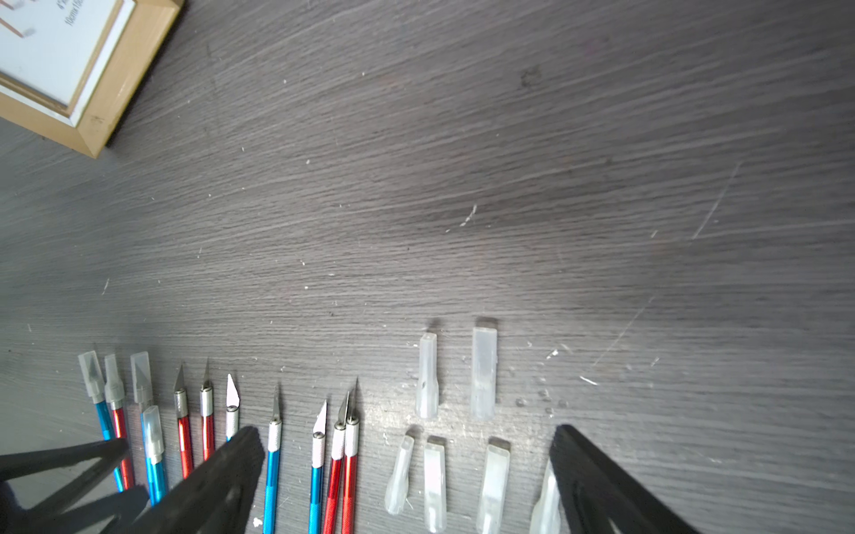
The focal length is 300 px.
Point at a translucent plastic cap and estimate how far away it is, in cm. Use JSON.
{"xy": [485, 336], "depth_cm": 14.9}
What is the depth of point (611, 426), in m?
0.14
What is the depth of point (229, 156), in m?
0.21
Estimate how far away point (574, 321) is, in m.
0.14
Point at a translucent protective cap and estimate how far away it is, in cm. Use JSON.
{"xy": [429, 386], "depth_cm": 16.0}
